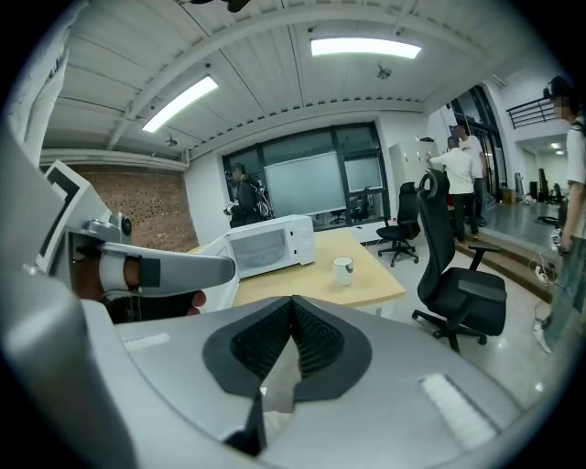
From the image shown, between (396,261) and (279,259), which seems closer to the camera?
(279,259)

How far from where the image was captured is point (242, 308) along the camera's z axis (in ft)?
0.266

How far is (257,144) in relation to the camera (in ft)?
9.287

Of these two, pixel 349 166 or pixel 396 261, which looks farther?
pixel 349 166

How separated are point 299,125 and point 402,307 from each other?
3266 millimetres

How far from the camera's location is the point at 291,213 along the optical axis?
308.5 centimetres

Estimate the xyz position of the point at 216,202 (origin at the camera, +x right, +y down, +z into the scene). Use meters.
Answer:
(-1.807, -0.667, 2.978)

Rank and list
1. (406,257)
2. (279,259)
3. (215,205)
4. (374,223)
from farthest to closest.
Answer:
(215,205), (374,223), (406,257), (279,259)

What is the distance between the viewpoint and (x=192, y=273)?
0.209 feet

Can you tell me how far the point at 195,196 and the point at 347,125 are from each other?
3.940 meters

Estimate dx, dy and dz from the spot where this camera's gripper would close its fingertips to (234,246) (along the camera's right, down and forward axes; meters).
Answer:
(-0.296, 0.028, 0.574)

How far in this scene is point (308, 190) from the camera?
2925 mm

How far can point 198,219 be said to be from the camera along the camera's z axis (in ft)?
10.273

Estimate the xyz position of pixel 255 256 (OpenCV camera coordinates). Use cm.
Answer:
(-24.2, 15.6, 84.6)

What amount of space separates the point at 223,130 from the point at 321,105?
2056 millimetres

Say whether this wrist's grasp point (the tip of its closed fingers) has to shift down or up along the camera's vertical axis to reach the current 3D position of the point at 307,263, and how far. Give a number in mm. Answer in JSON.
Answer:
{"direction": "down", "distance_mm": 116}

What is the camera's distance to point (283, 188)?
2.984m

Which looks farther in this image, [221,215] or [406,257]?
[221,215]

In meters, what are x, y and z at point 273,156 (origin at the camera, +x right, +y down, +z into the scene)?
(-0.457, -1.704, 2.899)

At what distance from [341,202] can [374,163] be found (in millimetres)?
1148

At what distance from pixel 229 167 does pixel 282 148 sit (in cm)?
138.4

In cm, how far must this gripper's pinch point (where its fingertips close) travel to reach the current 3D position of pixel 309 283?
48.9

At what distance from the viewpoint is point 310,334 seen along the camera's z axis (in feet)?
0.257

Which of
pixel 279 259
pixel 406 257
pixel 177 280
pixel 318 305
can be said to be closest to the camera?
pixel 177 280

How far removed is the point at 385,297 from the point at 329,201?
271.0cm

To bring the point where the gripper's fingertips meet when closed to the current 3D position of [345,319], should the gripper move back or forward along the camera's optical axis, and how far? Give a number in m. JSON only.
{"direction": "back", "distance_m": 0.036}

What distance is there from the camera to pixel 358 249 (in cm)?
77.6
